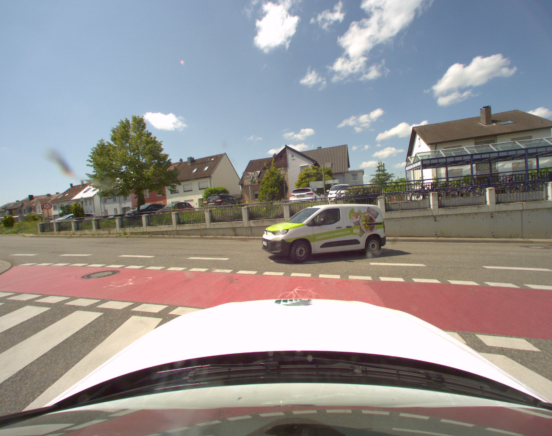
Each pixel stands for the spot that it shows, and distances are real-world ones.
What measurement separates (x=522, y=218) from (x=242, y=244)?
13709mm

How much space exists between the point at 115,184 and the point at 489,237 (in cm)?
2464

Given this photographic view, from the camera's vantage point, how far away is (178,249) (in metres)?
10.2

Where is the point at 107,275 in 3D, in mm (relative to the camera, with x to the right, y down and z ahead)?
(-4275, 1433, 6122)

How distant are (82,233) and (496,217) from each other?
27021 millimetres

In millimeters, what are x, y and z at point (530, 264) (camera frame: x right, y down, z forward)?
(7347, 1313, 6093)

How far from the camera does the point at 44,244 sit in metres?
14.5

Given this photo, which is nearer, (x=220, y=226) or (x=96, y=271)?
(x=96, y=271)

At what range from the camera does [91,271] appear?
21.6 feet

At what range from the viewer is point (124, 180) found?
19.7 metres

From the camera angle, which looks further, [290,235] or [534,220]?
[534,220]

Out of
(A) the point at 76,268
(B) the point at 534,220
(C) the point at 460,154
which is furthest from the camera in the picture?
(C) the point at 460,154

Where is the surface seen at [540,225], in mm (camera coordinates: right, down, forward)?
(12670, 350, 10035)

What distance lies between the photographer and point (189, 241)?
13242 millimetres

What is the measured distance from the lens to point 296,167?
33.1 m

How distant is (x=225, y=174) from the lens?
44.1 meters

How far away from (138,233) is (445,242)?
18587 millimetres

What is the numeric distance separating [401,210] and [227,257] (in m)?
9.02

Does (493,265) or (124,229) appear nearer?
(493,265)

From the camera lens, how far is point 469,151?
12.9m

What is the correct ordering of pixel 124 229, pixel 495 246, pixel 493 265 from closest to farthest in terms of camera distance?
pixel 493 265
pixel 495 246
pixel 124 229

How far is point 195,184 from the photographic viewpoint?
42.0m

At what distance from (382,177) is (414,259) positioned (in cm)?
4924
